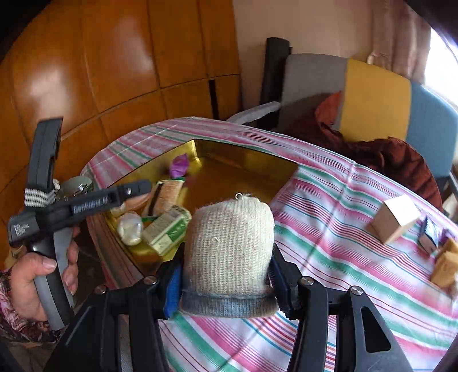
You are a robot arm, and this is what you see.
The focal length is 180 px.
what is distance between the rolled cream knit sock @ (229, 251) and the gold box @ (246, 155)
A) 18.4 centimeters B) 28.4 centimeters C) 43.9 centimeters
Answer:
B)
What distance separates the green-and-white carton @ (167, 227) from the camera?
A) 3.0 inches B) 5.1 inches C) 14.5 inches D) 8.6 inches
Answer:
D)
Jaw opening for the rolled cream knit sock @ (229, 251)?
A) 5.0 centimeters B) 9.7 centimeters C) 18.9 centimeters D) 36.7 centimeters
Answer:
A)
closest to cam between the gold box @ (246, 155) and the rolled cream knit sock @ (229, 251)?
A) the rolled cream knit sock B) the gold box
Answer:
A)
